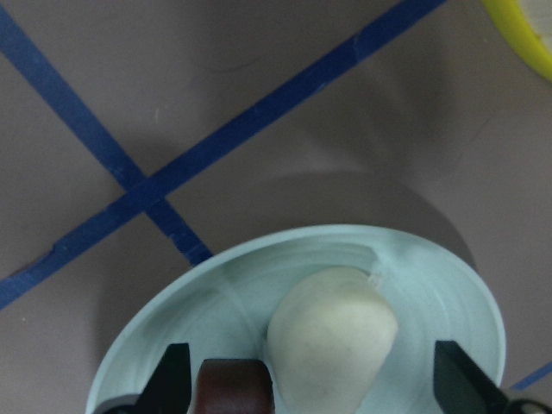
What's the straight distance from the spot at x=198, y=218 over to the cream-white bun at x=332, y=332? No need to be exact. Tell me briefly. roughly 0.07 meters
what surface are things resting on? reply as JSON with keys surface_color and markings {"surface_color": "grey", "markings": "blue tape lines"}
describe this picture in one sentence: A rounded cream-white item sits on a pale blue-green dish, with dark gripper parts at the bottom edge and a grey surface marked with blue tape behind it.
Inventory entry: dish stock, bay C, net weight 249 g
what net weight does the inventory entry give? The entry gives a net weight of 249 g.
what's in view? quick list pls pale blue-green dish, rounded cream-white item, dark red-brown item, blue tape, part of a yellow-rimmed object, black gripper parts
